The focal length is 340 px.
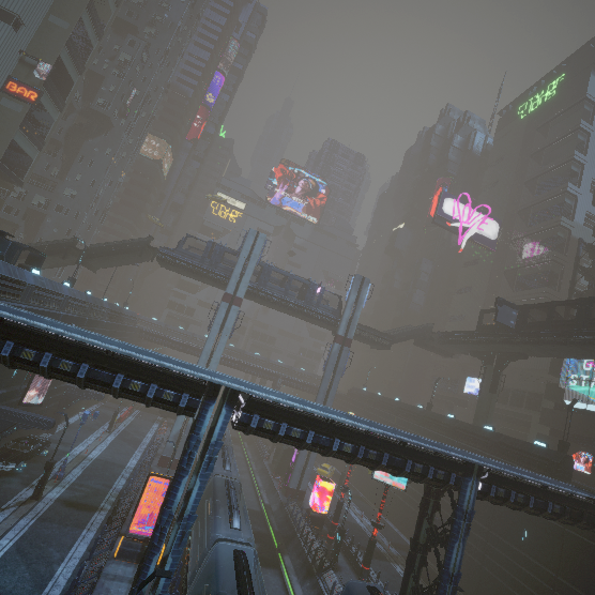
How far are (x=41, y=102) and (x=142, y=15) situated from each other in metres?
31.8

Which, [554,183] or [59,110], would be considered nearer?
[59,110]

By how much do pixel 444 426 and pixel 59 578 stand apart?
3615 centimetres

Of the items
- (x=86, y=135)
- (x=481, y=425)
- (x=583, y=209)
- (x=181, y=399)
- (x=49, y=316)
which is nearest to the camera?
(x=181, y=399)

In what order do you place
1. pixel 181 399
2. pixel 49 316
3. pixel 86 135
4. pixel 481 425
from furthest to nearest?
pixel 86 135 > pixel 481 425 > pixel 49 316 > pixel 181 399

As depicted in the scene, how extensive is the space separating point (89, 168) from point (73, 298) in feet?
124

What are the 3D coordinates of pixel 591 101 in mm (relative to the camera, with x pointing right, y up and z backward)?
(49681, 33018, -57331)

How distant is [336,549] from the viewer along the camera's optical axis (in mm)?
27333

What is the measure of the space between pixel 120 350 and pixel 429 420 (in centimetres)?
3877

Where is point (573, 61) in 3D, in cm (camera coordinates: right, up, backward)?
(5100, 4343, -6305)

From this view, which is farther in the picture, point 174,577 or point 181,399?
point 174,577

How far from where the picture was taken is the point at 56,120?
4676 cm

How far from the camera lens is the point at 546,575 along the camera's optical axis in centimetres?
2332

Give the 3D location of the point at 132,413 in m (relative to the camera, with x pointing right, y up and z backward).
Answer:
(-24.33, -17.28, -50.88)

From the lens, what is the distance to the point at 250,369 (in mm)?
64217

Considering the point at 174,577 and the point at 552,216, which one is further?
the point at 552,216

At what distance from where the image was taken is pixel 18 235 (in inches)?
2198

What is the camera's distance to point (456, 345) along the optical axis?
4385cm

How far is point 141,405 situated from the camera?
190 feet

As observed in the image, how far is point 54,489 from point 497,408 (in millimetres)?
54039

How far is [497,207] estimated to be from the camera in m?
67.8

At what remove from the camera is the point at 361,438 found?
52.1ft

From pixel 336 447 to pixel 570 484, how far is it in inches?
825
